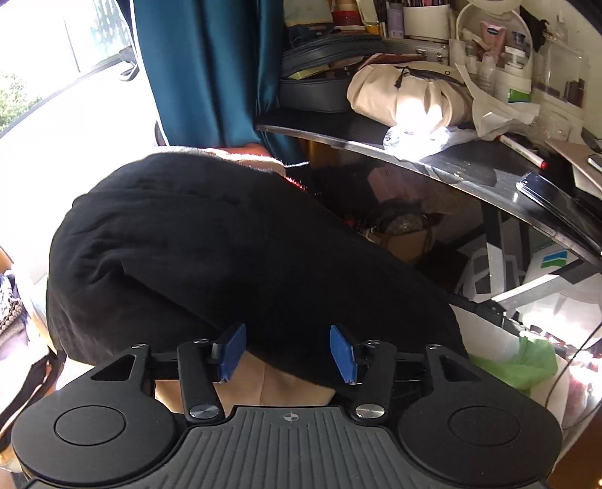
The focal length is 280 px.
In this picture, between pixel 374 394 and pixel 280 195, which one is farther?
pixel 280 195

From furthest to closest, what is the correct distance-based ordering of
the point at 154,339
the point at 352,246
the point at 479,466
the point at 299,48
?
the point at 299,48 > the point at 352,246 > the point at 154,339 > the point at 479,466

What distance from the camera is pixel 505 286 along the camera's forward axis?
41.2 centimetres

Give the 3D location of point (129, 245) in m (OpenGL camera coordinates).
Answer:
(-0.122, 0.014, -0.194)

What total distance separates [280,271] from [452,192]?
732 mm

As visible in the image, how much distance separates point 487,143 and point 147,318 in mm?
527

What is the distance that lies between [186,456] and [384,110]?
45.9cm

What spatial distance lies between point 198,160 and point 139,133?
1826 mm

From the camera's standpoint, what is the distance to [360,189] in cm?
75.8

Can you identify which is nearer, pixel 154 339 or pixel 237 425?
pixel 237 425

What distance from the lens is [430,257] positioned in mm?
859

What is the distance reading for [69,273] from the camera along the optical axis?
0.19 meters

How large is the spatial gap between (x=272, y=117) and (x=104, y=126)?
1.59 m

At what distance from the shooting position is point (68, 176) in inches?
53.94

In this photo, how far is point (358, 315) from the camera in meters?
0.21

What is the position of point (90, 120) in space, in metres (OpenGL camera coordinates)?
(-1.268, 0.917, -1.312)

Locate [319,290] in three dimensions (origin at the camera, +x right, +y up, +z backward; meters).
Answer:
(0.024, -0.021, -0.212)

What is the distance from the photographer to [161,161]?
0.27 meters

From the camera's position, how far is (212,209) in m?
0.23

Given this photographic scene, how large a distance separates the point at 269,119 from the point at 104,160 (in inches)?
63.93

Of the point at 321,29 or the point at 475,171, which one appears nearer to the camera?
the point at 475,171

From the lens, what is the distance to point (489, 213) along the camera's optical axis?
37.1 centimetres

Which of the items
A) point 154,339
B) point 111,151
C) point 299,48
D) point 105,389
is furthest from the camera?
point 111,151
